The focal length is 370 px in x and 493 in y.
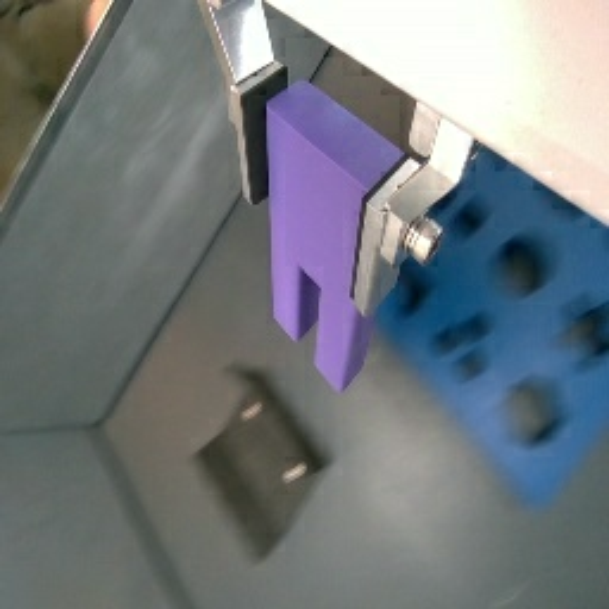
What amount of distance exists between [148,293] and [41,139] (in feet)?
0.61

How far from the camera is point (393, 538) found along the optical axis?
38.0 centimetres

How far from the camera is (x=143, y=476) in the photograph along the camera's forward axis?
505mm

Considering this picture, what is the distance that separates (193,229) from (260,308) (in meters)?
0.13

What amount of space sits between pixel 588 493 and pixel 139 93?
0.57m

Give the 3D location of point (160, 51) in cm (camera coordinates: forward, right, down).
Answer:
(45.4, -16.9, -23.5)

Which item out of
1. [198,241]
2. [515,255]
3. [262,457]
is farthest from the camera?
[198,241]

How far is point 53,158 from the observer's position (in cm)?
45.3

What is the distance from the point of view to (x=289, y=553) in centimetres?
41.7

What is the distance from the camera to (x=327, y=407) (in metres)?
0.43

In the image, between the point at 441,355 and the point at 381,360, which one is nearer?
the point at 441,355

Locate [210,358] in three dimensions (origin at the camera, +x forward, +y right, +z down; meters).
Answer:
(0.494, -0.116, 0.053)

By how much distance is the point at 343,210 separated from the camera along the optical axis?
123mm

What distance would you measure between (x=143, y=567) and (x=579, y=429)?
48.3cm

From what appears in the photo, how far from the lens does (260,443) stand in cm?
44.2

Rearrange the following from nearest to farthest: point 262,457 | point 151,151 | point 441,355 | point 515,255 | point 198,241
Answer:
point 441,355 < point 515,255 < point 262,457 < point 151,151 < point 198,241

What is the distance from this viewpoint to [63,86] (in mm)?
446

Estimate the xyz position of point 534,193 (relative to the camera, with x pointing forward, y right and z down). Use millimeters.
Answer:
(336, 216, -76)

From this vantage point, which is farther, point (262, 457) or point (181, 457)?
point (181, 457)

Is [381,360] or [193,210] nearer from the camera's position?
[381,360]

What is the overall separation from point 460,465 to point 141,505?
40.5cm

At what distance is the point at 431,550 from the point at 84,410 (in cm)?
47.7

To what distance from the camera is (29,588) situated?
16.87 inches
